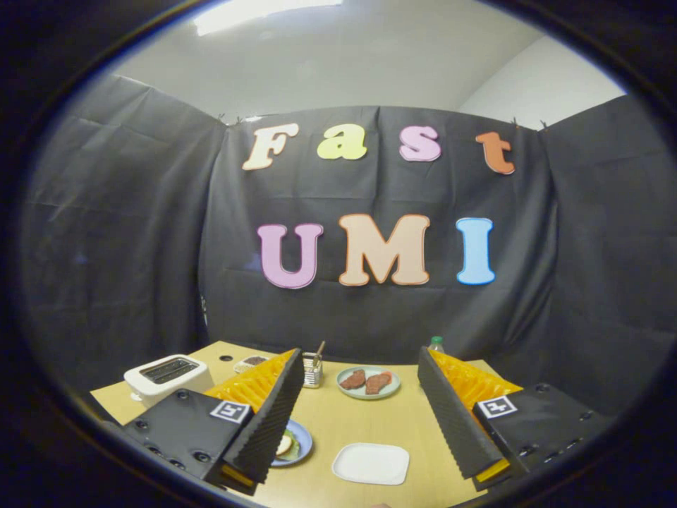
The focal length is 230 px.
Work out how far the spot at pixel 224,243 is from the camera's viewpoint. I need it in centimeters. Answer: approx. 104.2 centimeters
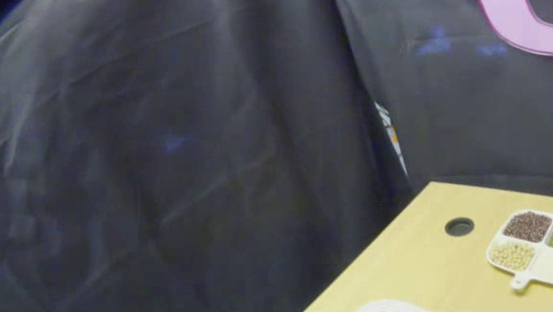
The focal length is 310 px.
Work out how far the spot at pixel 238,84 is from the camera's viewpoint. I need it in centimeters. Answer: approx. 68.8 centimeters
